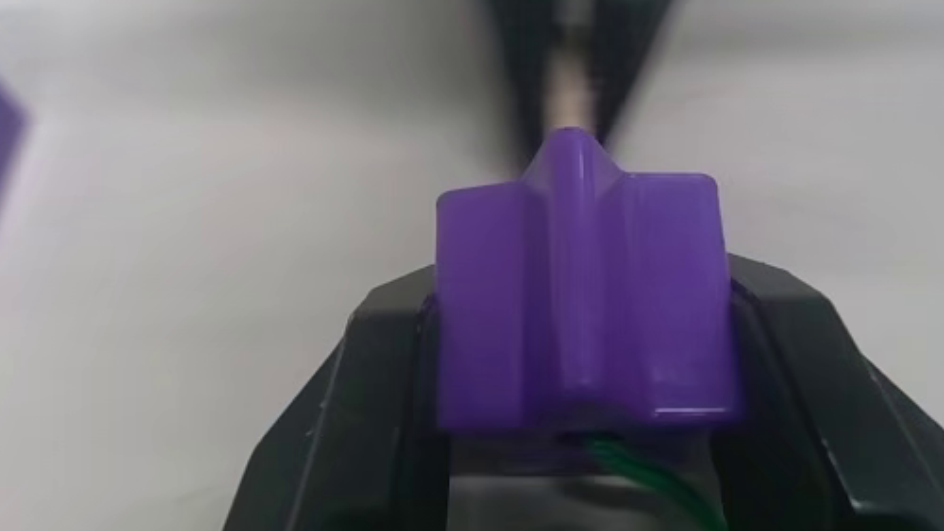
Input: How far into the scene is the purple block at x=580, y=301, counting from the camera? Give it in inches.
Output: about 2.7 in
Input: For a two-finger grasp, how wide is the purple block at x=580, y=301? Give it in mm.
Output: about 30 mm
